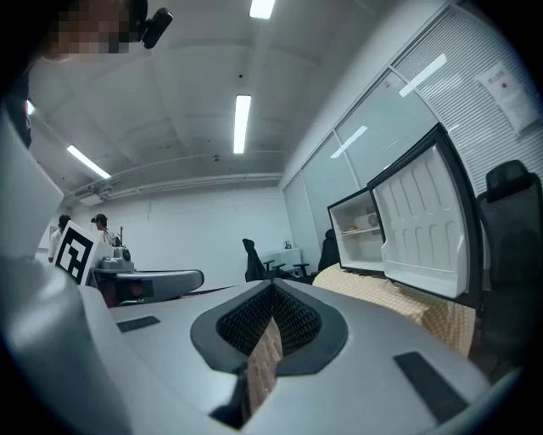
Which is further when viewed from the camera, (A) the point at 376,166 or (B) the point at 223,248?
(B) the point at 223,248

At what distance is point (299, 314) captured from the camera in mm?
68

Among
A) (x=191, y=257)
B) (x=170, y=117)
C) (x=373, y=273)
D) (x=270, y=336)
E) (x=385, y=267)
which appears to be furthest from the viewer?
(x=191, y=257)

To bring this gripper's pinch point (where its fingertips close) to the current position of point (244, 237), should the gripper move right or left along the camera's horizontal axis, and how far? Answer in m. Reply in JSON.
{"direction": "left", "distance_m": 0.679}

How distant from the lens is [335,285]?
62.9 cm

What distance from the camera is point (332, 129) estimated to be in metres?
1.559

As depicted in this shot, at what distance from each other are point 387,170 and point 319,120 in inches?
78.91

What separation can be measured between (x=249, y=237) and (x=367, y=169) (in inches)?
109.79

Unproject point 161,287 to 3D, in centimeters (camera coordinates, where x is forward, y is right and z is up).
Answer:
(11.2, -12.9, -8.2)

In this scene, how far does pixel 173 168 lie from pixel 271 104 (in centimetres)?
294.1

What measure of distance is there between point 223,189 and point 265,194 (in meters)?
1.149

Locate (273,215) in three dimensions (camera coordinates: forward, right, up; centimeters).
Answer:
(343.5, 4.1, 4.7)

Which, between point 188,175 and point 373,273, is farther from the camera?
point 188,175

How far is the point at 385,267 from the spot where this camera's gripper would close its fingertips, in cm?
58.5

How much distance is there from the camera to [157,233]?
8.838 feet

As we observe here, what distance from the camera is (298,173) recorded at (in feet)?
8.849

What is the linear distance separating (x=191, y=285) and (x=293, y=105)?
3282 mm

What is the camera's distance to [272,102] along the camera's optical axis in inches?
83.60

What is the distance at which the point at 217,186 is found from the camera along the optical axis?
3307 millimetres

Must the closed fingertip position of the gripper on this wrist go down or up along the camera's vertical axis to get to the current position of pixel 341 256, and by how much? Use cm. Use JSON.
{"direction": "down", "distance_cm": 22.1}

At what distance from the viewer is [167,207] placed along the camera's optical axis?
289.1cm

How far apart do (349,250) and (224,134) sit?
3368 millimetres

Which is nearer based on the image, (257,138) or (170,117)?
(170,117)

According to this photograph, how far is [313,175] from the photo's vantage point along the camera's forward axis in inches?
86.97

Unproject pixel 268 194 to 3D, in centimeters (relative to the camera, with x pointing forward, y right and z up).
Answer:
(355.0, -9.9, 64.3)

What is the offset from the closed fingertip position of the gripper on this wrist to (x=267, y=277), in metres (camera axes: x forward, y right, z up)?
(1.895, -0.065, -0.938)

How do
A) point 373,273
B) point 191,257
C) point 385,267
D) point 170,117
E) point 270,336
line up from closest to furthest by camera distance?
point 385,267 < point 373,273 < point 270,336 < point 170,117 < point 191,257
